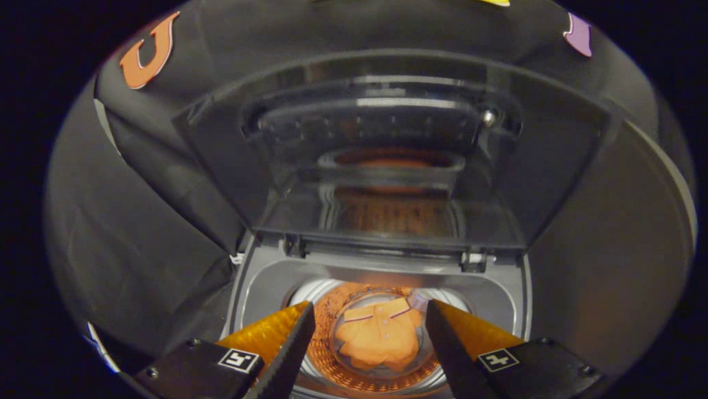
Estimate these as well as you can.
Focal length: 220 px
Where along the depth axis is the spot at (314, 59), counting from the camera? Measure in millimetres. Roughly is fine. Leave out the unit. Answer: 104
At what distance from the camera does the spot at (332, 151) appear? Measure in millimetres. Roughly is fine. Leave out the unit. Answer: 154
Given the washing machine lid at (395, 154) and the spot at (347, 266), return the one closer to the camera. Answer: washing machine lid at (395, 154)
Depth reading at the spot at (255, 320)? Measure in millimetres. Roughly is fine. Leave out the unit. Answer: 242
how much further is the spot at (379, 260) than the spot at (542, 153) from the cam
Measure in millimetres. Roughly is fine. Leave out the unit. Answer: 123
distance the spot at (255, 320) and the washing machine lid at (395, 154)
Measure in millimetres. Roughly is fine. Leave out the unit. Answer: 296
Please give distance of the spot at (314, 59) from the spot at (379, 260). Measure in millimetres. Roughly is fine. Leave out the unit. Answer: 223
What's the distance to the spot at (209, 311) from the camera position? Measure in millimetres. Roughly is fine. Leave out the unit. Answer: 849
